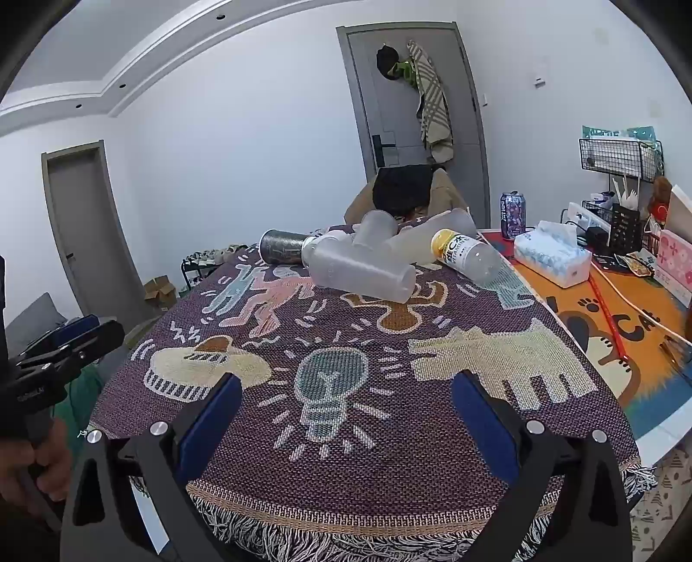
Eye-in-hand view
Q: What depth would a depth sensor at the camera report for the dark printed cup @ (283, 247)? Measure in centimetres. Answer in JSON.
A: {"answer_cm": 57.7}
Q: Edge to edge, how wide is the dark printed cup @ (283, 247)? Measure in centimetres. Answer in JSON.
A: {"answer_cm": 7.6}
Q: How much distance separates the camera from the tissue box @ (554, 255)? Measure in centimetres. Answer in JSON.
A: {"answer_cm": 33.3}
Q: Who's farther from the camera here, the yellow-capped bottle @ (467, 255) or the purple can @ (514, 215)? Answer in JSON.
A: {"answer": "purple can"}
